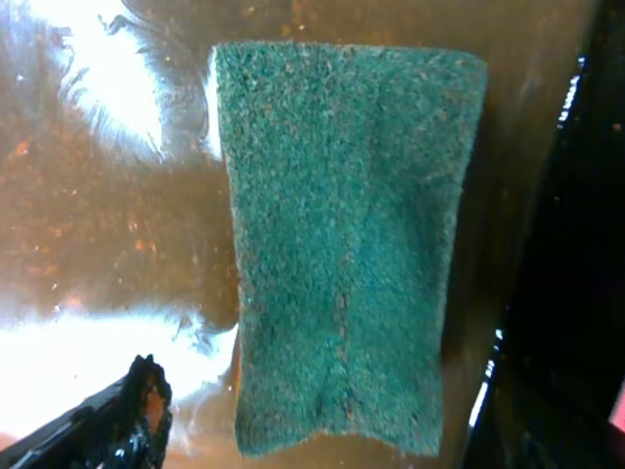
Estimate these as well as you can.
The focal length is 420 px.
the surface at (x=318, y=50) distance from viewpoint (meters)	0.08
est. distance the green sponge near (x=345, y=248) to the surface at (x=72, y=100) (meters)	0.08
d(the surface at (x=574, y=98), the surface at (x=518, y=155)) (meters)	0.02
